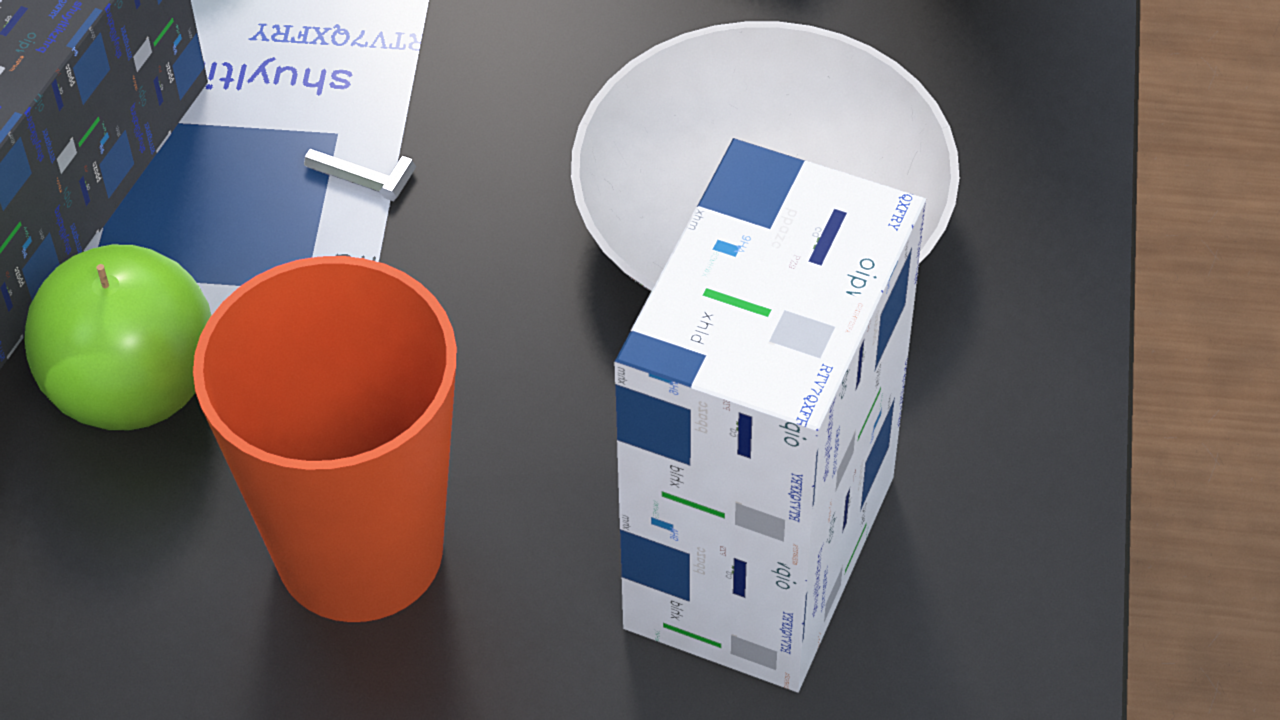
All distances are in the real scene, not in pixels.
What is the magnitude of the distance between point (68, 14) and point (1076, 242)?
37.3 cm

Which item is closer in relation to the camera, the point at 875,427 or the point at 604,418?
the point at 875,427

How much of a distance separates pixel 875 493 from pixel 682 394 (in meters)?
0.151

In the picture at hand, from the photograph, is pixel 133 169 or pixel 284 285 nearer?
pixel 284 285

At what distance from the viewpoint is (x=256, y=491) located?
833 mm

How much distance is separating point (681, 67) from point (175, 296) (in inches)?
8.62

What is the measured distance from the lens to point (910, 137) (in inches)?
39.31

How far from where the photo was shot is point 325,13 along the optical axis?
1062mm

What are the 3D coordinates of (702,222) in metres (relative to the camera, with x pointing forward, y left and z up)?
(0.802, -0.019, 0.041)

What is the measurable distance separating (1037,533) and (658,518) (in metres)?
0.156

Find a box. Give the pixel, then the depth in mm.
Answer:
(763, 409), 762 mm

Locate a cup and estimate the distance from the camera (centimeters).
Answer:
(329,398), 89.6 centimeters

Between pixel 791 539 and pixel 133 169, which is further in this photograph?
pixel 133 169

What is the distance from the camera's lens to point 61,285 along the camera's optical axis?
35.97 inches

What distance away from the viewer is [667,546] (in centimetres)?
84.3

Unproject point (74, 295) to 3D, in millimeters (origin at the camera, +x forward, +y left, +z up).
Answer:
(909, 191, 22)

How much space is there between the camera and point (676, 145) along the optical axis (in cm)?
101.3

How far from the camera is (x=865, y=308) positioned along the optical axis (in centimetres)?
78.3

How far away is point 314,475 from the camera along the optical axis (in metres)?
0.807
